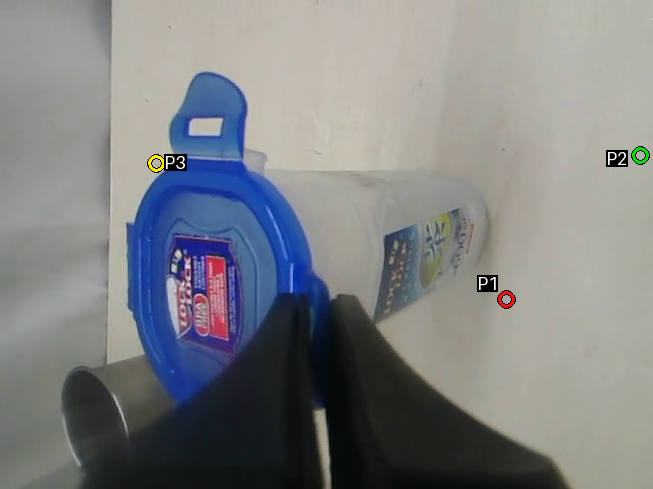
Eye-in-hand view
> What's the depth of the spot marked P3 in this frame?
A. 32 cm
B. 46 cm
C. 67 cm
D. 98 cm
B. 46 cm
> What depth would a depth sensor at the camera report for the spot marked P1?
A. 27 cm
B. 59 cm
A. 27 cm
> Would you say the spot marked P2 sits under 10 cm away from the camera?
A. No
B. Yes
A. No
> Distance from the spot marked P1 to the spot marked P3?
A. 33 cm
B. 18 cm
A. 33 cm
